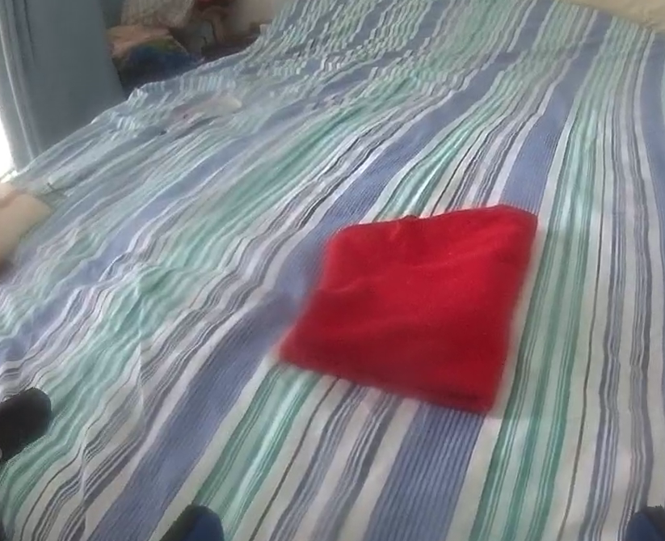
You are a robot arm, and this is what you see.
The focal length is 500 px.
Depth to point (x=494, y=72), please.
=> 44.8 inches.
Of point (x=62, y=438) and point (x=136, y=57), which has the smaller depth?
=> Point (x=62, y=438).
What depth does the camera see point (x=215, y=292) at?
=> 20.9 inches.
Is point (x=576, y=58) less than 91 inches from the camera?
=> Yes.
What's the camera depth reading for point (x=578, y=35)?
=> 48.4 inches.
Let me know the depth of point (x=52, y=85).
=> 67.6 inches.
